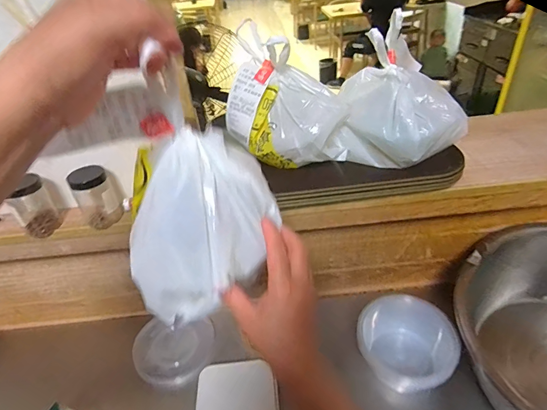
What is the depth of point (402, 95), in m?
0.520
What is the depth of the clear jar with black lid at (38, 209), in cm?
61.1
